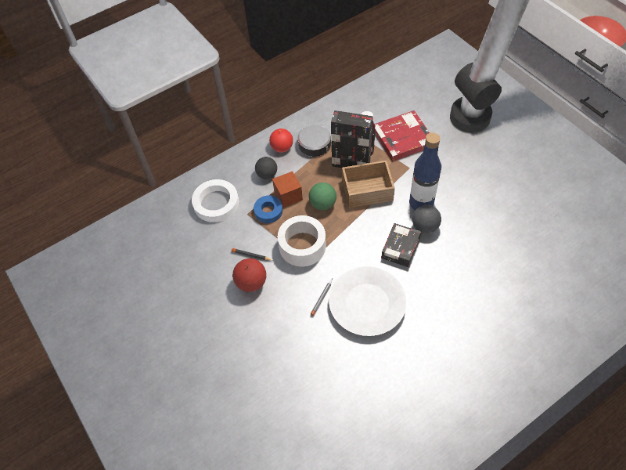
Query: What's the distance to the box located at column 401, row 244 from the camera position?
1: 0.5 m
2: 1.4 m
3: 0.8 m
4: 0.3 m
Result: 2
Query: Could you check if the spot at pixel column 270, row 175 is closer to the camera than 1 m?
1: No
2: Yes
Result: 1
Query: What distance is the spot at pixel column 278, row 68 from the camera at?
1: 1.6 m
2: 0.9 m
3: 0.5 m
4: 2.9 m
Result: 4
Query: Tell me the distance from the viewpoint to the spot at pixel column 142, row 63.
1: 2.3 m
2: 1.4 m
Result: 1
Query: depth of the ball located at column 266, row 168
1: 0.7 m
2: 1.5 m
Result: 2
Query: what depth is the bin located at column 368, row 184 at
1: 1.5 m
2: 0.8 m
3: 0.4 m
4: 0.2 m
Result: 1
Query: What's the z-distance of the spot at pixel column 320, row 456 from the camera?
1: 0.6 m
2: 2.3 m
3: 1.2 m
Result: 3
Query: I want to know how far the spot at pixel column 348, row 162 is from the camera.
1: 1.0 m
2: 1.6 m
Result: 2
